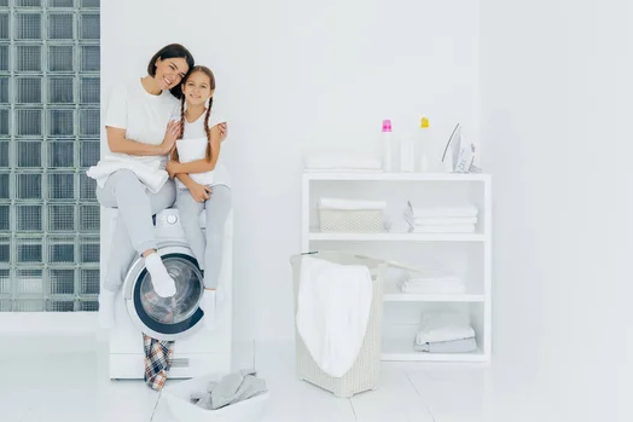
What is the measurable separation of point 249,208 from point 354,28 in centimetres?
98

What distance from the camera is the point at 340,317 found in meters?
2.55

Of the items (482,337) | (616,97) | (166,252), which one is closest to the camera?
(616,97)

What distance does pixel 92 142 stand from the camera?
3569 millimetres

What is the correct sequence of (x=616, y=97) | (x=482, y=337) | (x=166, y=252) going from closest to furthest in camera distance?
1. (x=616, y=97)
2. (x=166, y=252)
3. (x=482, y=337)

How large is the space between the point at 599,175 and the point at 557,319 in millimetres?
576

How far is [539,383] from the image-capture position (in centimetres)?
260

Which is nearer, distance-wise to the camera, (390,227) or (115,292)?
(115,292)

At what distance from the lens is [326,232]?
10.4ft

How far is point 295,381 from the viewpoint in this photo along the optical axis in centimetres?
284

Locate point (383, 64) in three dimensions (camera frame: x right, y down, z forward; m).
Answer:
(0.32, -0.69, 3.49)

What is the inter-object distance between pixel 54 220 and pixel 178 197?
1083 mm

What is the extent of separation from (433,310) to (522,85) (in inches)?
47.0

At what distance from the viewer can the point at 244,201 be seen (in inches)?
137

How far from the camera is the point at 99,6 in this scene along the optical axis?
3542 millimetres

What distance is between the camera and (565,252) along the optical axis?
2.41 meters

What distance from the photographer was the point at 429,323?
3.31 metres

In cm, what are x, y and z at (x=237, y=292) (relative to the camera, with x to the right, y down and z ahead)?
(-37, 38, 350)

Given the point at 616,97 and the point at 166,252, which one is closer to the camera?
the point at 616,97

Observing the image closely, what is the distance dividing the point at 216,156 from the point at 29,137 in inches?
47.5

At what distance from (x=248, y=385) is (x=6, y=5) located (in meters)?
2.29

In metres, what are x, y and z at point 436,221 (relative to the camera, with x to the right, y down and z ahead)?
(0.52, 0.05, 3.21)

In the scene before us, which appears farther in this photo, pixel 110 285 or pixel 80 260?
pixel 80 260
